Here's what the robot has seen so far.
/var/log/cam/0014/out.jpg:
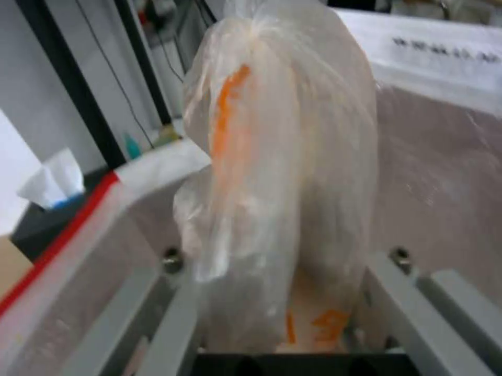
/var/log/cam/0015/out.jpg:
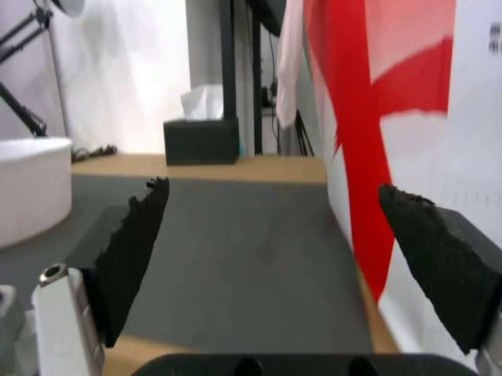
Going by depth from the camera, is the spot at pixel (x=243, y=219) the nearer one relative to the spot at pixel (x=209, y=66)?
yes
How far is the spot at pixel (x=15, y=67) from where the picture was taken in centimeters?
93.5cm
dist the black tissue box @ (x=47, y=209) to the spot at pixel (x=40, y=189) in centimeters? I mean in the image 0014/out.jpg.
4.0cm
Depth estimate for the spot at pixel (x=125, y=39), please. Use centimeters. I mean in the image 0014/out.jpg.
111.5cm
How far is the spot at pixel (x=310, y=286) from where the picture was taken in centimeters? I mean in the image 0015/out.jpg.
26.3cm
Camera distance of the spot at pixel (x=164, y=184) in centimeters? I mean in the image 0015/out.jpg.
12.5cm
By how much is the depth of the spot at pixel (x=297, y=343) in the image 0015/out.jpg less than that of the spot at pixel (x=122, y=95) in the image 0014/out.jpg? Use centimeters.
84.3cm
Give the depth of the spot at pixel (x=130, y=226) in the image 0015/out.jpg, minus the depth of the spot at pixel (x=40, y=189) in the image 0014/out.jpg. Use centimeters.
-48.7cm
